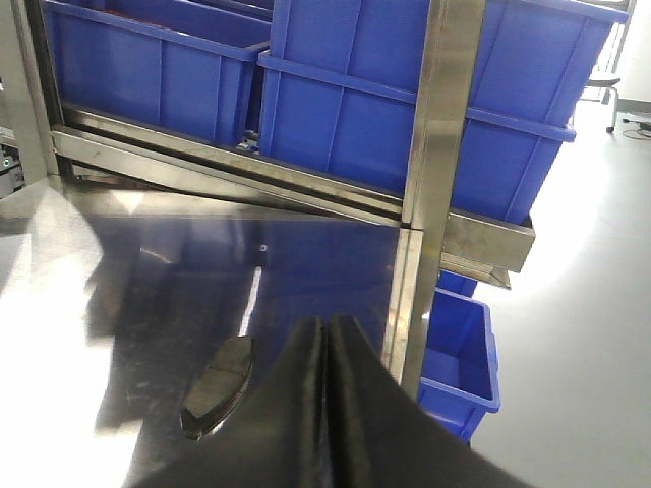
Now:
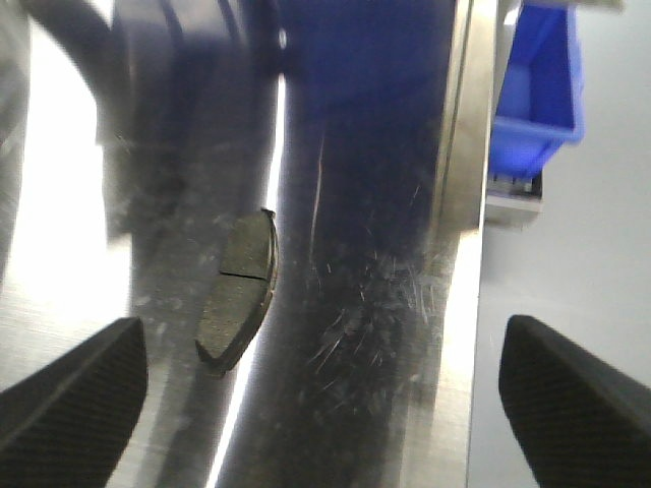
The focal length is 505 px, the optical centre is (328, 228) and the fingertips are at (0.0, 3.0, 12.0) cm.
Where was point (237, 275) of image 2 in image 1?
[223, 370]
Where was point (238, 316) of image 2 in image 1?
[220, 394]
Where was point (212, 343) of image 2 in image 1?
[196, 408]
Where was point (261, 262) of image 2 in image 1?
[243, 364]
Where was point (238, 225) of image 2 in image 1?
[228, 341]
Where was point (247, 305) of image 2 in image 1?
[228, 388]
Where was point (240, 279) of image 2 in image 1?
[225, 372]
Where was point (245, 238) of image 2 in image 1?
[233, 349]
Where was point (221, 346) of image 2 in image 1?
[202, 411]
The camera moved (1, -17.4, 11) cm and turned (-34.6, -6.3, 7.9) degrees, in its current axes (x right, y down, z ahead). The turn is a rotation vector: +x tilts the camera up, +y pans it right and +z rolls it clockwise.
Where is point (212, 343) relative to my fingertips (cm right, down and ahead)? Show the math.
Match in image 1: (196, 408)
Lens distortion: small
Corrected for the turn = (196, 408) rotated by (34.6, 6.3, -7.9) degrees = (262, 105)
Disparity in y = 105 − 343 = -238 px
Pixels from centre = 105 − 228 = -123 px
Depth = (focal length × move down − pixels from centre × move ahead) ÷ disparity = (505 × (-17.4) − (-123) × 11) ÷ (-238) = (-8787 − (-1353)) ÷ (-238) = -7434 ÷ (-238) = 31.2 cm
Right of the camera = (x − centre x) × depth ÷ focal length = (212 − 328) × 31.2 ÷ 505 = -7.2 cm
Down from the camera = (y − centre y) × depth ÷ focal length = (343 − 228) × 31.2 ÷ 505 = 7.1 cm
From the fingertips = (right, down, depth) − fingertips = (-7.2, 7.1, 31.2) − (0.0, 3.0, 12.0) = (-7.2, 4.1, 19.2) cm
Would the fingertips close on that exact spot? no
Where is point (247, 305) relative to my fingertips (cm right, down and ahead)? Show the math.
Match in image 1: (228, 388)
Lens distortion: small
Corrected for the turn = (228, 388) rotated by (34.6, 6.3, -7.9) degrees = (288, 82)
Disparity in y = 82 − 305 = -223 px
Pixels from centre = 82 − 228 = -146 px
Depth = (focal length × move down − pixels from centre × move ahead) ÷ disparity = (505 × (-17.4) − (-146) × 11) ÷ (-223) = (-8787 − (-1606)) ÷ (-223) = -7181 ÷ (-223) = 32.2 cm
Right of the camera = (x − centre x) × depth ÷ focal length = (247 − 328) × 32.2 ÷ 505 = -5.2 cm
Down from the camera = (y − centre y) × depth ÷ focal length = (305 − 228) × 32.2 ÷ 505 = 4.9 cm
From the fingertips = (right, down, depth) − fingertips = (-5.2, 4.9, 32.2) − (0.0, 3.0, 12.0) = (-5.2, 1.9, 20.2) cm
Would the fingertips close on that exact spot? no
